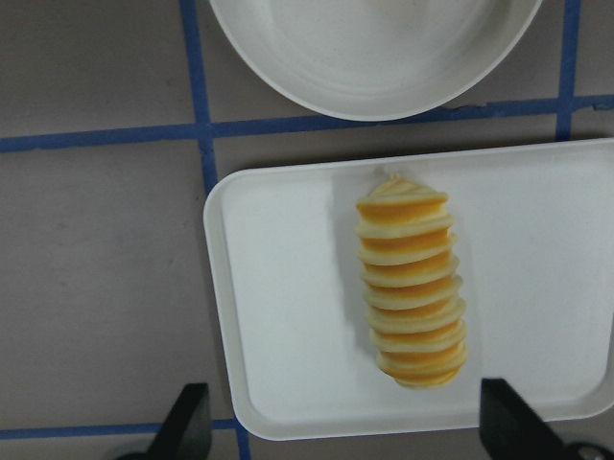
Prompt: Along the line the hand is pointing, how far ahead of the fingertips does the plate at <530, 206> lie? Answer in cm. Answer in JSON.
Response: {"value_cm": 15.8}

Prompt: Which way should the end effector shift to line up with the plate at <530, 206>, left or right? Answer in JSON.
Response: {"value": "right"}

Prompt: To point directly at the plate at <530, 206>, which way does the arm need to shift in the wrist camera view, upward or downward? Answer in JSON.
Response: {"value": "up"}

